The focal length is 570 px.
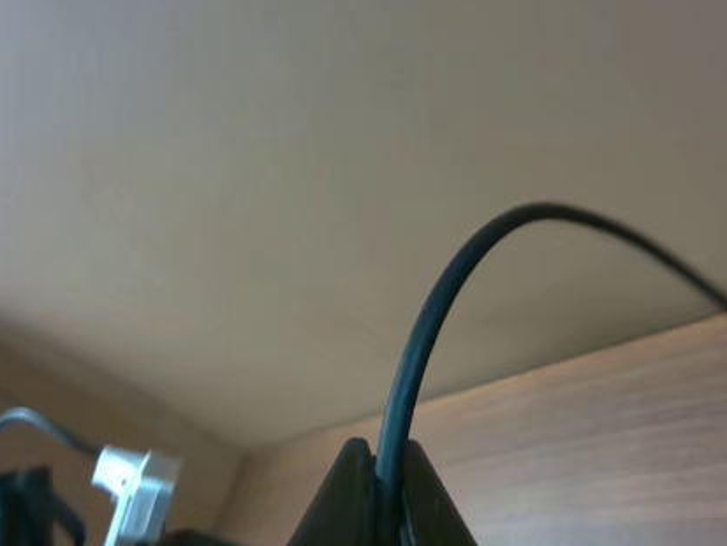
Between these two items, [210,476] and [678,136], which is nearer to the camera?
[678,136]

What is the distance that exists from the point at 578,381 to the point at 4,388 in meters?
0.87

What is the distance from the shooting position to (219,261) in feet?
2.19

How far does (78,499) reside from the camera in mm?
932

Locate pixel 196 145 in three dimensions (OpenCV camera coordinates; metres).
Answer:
(-0.154, -0.118, 0.531)

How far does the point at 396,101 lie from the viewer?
43.9 cm

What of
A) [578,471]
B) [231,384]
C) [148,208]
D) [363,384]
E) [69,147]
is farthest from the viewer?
[231,384]

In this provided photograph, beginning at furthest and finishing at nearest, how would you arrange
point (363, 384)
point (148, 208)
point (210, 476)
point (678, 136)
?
point (210, 476) > point (363, 384) > point (148, 208) > point (678, 136)

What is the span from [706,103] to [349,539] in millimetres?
416

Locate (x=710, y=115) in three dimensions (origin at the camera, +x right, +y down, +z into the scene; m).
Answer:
(0.240, -0.109, 0.380)

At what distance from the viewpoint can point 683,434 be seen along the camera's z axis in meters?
0.47

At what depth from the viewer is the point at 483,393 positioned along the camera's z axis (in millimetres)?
694

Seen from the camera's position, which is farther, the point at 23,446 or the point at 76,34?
the point at 23,446

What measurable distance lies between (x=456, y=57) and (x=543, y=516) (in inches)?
16.33

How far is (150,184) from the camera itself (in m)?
0.59

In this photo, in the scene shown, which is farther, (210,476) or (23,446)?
(210,476)

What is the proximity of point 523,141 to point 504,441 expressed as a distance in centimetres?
34.1

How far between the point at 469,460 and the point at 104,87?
0.53m

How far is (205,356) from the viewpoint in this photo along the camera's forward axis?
0.86 m

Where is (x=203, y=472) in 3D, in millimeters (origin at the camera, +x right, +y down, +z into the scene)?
(-293, 367, 1071)

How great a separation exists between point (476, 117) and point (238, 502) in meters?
0.85

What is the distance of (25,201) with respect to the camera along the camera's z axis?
67.6cm

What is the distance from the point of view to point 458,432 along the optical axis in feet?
2.26
